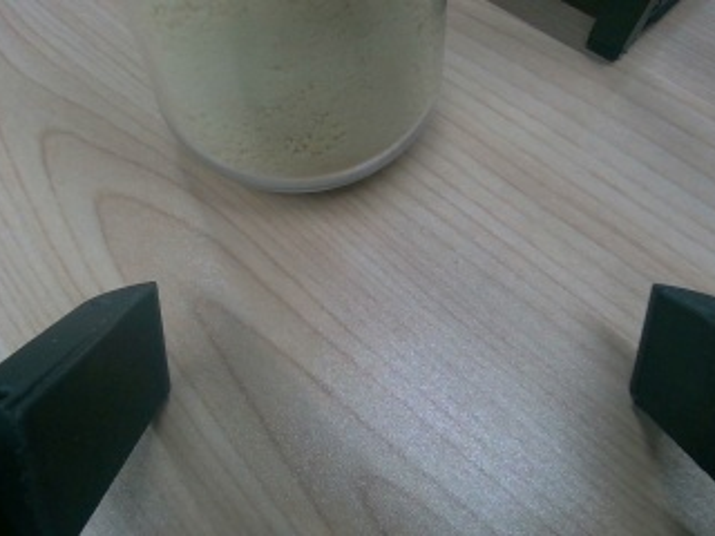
Please compute the straight-line distance between the jar located at column 296, row 90 and the spot at column 150, row 389. Report lengths in inches. 2.3
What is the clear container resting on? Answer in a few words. A wood-grain surface
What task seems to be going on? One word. Grasping
Please determine whether the spot at column 94, row 349 is closer to the camera than the jar located at column 296, row 90. Reply YES or NO. YES.
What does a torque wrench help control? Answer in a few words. How tightly a bolt is turned
Estimate the camera's range to the spot at column 30, row 199. Report lengths in inches. 4.7
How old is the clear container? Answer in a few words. Can't tell from the photo
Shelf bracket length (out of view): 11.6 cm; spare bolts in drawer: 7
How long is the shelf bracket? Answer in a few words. 11.6 cm
